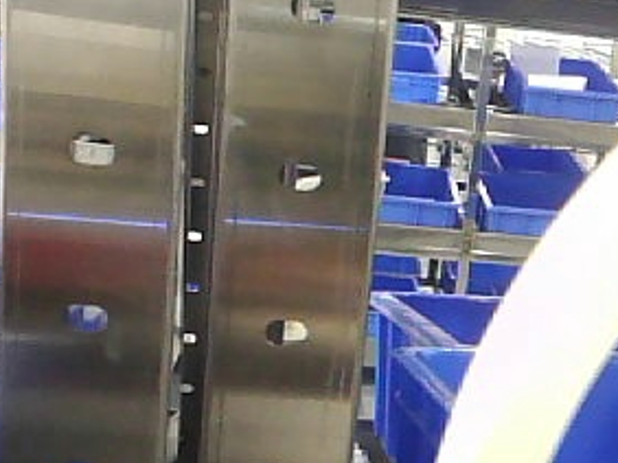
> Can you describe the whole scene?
Two shiny metal uprights with holes stand close to the camera on the left, each crossed by a thin blue line. Behind them to the right, blue plastic bins sit on metal shelving. A blurry, pale curved object covers part of the lower right.
> Distance of the spot at pixel [296, 159] from camera < 7 inches? (yes/no)
no
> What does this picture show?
It shows shiny metal uprights with holes in them, with blue plastic bins on shelves behind and a pale curved object at the right edge.
> Please report the distance between the lens and the perforated steel post near [167, 257]. Answer in inches. Number only.
12.1
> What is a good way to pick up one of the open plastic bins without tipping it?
Grip opposite rims and keep it level.
